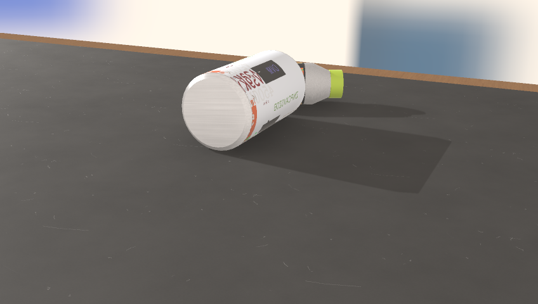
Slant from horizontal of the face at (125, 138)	0°
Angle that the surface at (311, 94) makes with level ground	74°
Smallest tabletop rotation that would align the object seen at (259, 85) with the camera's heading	25°
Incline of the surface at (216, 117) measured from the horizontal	90°
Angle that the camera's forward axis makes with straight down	70°
